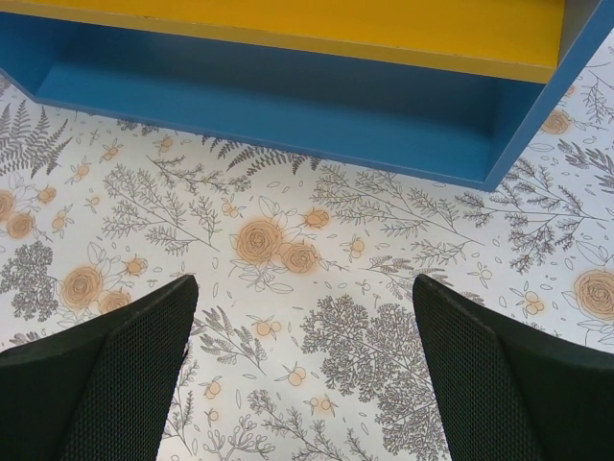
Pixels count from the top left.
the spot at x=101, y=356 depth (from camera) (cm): 8
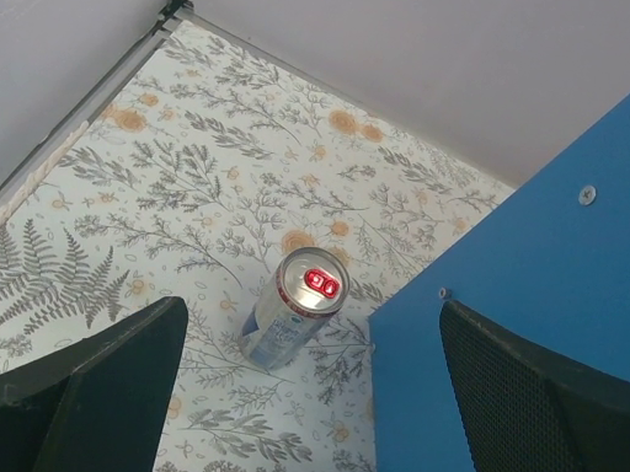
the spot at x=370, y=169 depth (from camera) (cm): 59
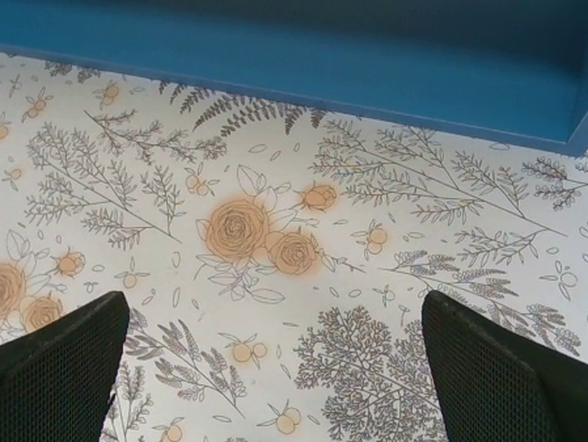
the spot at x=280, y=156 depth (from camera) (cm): 34
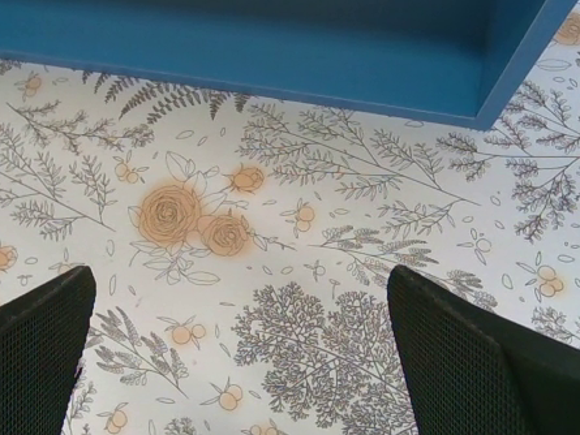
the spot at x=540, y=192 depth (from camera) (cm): 32
